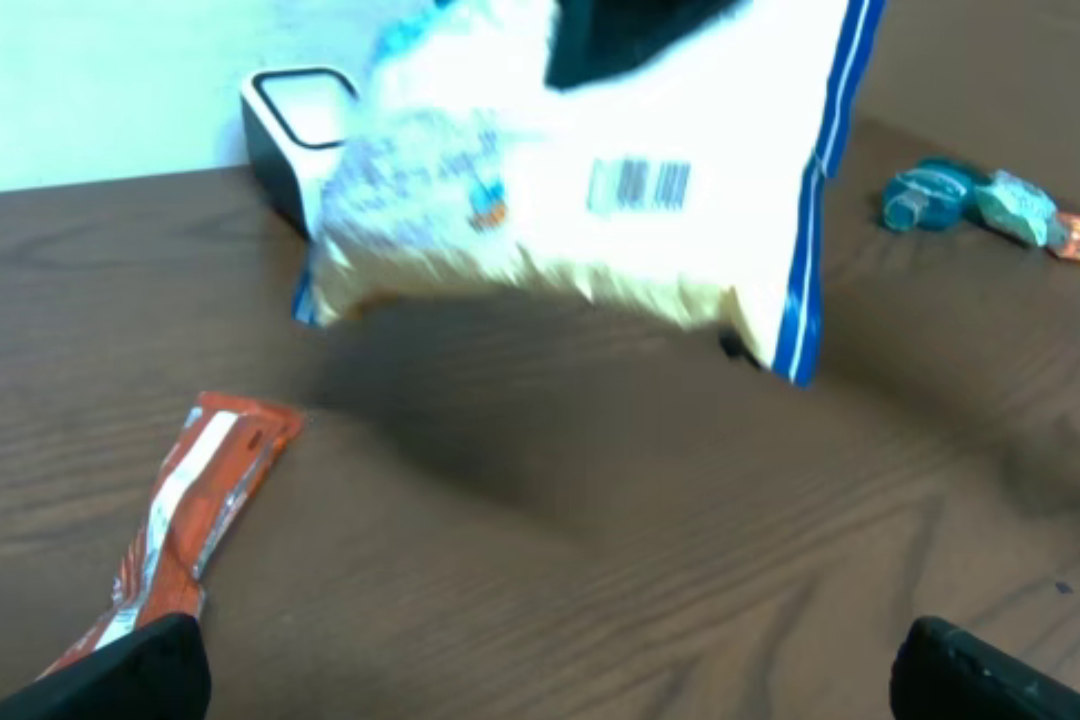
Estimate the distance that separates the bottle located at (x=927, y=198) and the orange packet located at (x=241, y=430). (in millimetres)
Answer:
652 millimetres
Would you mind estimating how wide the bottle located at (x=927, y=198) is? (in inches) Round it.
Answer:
3 inches
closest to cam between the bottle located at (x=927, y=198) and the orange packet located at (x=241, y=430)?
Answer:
The orange packet
